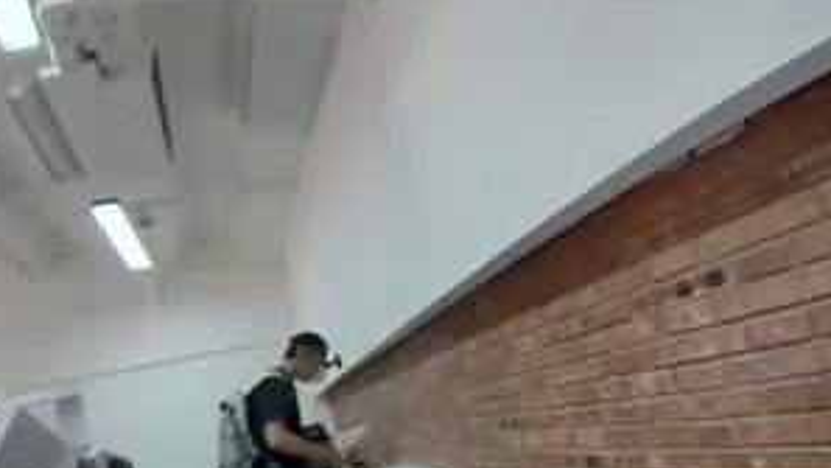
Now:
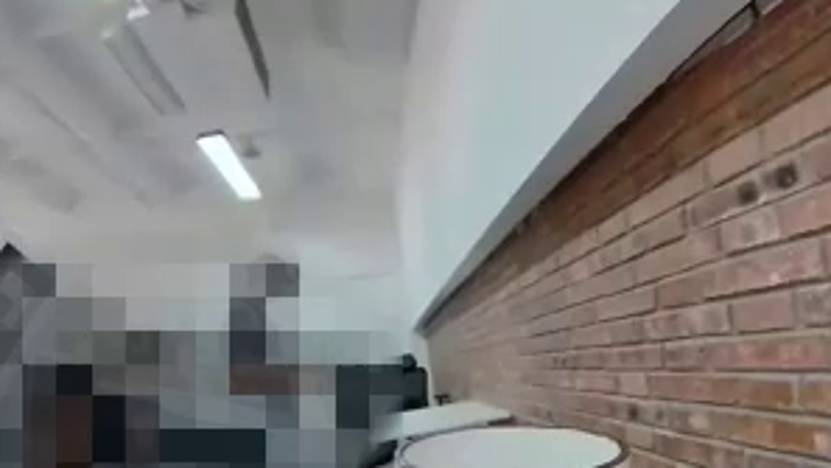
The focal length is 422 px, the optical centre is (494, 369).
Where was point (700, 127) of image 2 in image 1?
[642, 236]
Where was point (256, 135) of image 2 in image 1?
[151, 204]
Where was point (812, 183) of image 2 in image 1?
[736, 284]
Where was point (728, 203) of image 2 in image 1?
[668, 295]
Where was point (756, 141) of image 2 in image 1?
[690, 250]
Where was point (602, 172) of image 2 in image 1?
[547, 262]
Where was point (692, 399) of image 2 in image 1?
[647, 445]
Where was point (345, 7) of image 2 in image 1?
[254, 77]
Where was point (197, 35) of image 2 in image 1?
[107, 98]
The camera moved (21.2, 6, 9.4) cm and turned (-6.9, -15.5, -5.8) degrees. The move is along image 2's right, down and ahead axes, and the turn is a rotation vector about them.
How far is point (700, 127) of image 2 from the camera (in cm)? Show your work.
Match in image 1: (642, 236)
Lens distortion: too large to triangulate
Depth by eye ≈ 57.9 cm
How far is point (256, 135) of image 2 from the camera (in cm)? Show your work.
Match in image 1: (151, 204)
Lens distortion: too large to triangulate
Depth by eye ≈ 301.3 cm
